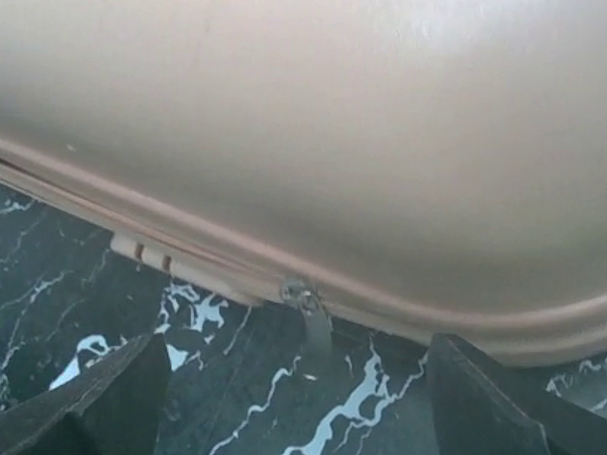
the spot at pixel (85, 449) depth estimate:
9.5 centimetres
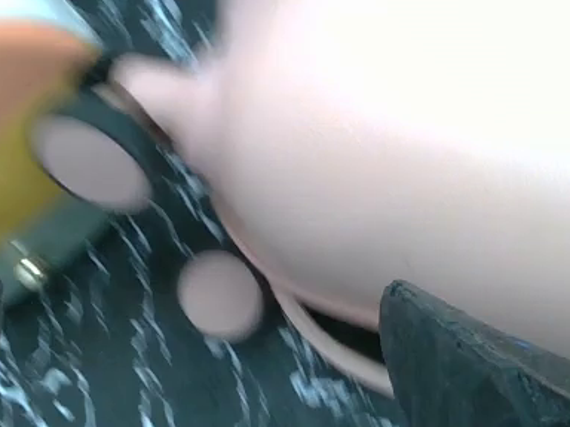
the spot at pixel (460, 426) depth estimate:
11.0 centimetres
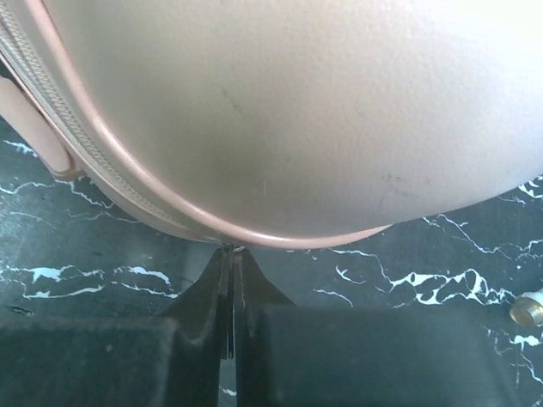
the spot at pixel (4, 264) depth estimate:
20.0 centimetres
